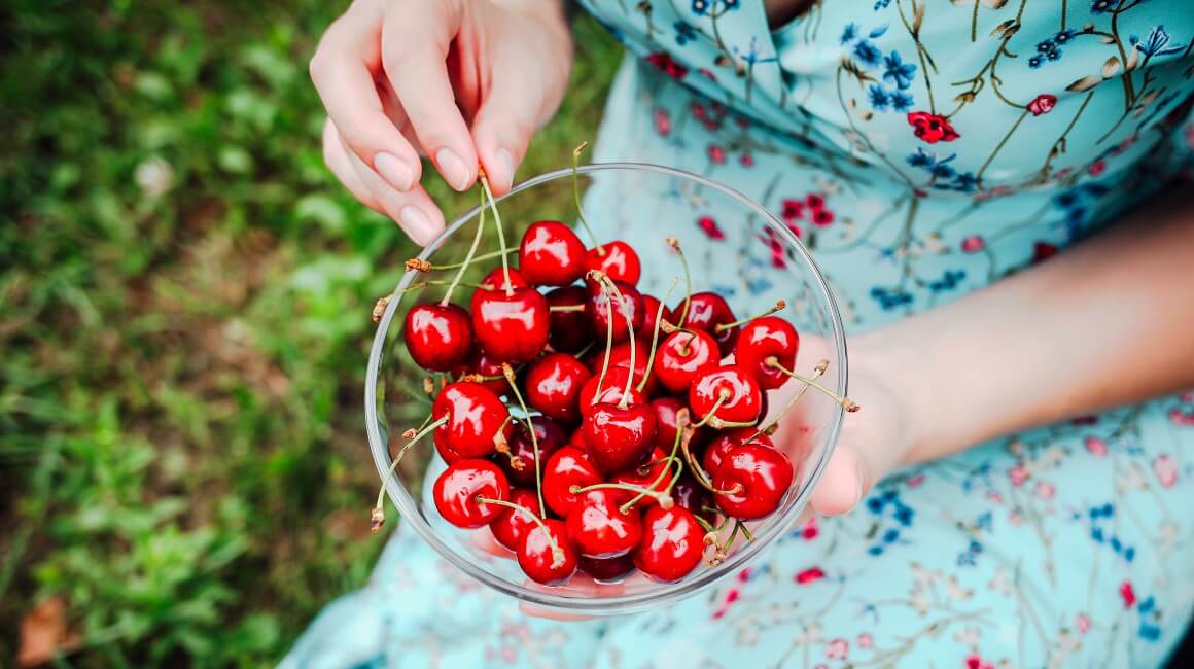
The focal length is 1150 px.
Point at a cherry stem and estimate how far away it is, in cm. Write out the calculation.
Position in the image: (529, 429)
Opposite edges: (507, 362), (546, 530)
Apparent size = sqrt((546 - 507)**2 + (530 - 362)**2) = 172 px
Physical size ~ 5.1 cm
Depth = focal length * physical size / apparent size = 1150 * 5.1 / 172 = 34.1 cm
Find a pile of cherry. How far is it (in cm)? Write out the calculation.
Position in the image: (599, 410)
Opposite edges: (406, 331), (789, 485)
Apparent size = sqrt((789 - 406)**2 + (485 - 331)**2) = 413 px
Physical size ~ 12.4 cm
Depth = focal length * physical size / apparent size = 1150 * 12.4 / 413 = 34.5 cm
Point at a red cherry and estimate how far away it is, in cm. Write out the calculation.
Position in the image: (752, 481)
Opposite edges: (718, 506), (785, 455)
Apparent size = sqrt((785 - 718)**2 + (506 - 455)**2) = 84 px
Physical size ~ 2.4 cm
Depth = focal length * physical size / apparent size = 1150 * 2.4 / 84 = 32.9 cm
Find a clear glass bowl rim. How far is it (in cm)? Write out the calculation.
Position in the image: (665, 589)
Opposite edges: (418, 532), (830, 291)
Apparent size = sqrt((830 - 418)**2 + (532 - 291)**2) = 477 px
Physical size ~ 13.7 cm
Depth = focal length * physical size / apparent size = 1150 * 13.7 / 477 = 33.0 cm
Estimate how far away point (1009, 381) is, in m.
0.421
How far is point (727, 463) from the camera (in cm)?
33.5
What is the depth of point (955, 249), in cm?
43.2
